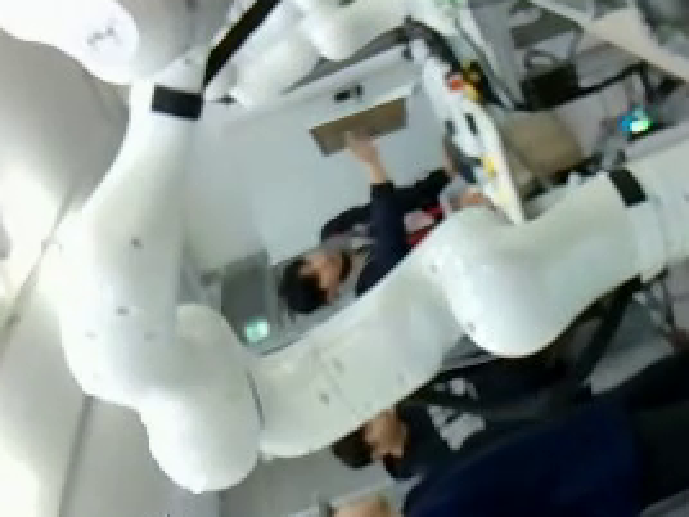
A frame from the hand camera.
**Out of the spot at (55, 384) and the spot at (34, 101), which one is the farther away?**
From the camera's viewpoint, the farther of the spot at (55, 384) and the spot at (34, 101) is the spot at (34, 101).

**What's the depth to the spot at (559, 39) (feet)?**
The distance between the lens and the spot at (559, 39) is 8.0 ft.

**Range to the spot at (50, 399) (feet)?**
The camera is separated from the spot at (50, 399) by 11.4 ft.

